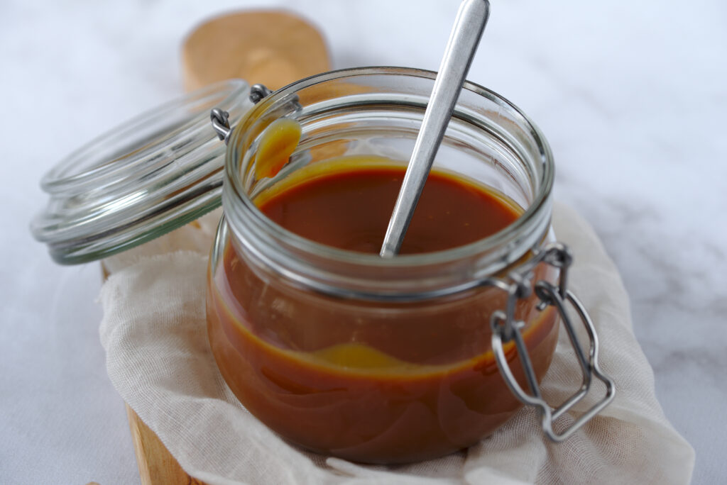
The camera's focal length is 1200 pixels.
Would the glass jar at (328,298) go between two walls 200 millimeters apart? Yes or no? -> yes
What's the camera depth reading for the glass jar at (328,298)? Tell me briefly. -> Around 317 millimeters.
The glass jar at (328,298) — how long is it? Tell me briefly. -> Maybe 162 millimeters.
Ignore everything else; how wide is the amber colored sauce at (370,344)? Tell me briefly. -> About 96 millimeters.
